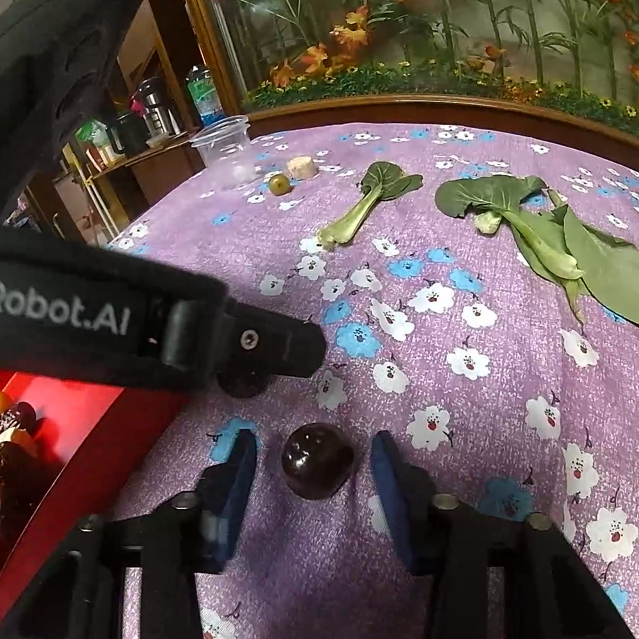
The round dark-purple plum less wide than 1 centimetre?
No

